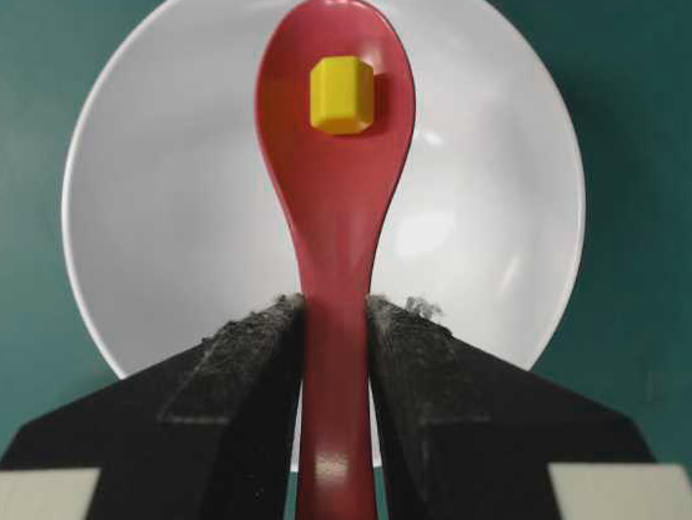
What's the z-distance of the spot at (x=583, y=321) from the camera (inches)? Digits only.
11.6

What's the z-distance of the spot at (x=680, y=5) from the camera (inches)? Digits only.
11.8

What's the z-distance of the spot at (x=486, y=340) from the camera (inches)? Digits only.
10.0

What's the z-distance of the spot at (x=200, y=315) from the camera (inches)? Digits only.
10.9

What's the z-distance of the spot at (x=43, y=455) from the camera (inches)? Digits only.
3.2

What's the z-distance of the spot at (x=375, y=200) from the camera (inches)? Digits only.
6.8

